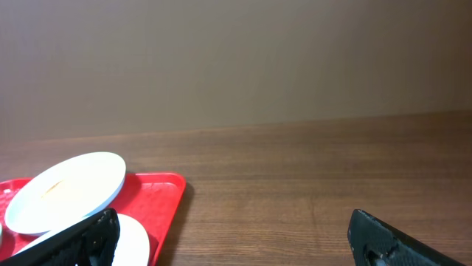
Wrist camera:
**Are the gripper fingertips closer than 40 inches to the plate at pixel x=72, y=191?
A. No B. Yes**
B

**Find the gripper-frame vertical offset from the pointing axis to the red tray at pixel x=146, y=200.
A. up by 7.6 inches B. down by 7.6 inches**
B

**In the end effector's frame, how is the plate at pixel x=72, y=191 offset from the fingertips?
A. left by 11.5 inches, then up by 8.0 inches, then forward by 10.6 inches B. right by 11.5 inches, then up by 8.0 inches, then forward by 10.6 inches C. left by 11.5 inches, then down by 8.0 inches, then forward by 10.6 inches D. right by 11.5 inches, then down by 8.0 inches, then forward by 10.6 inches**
C

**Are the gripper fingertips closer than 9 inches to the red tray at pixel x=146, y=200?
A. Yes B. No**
B

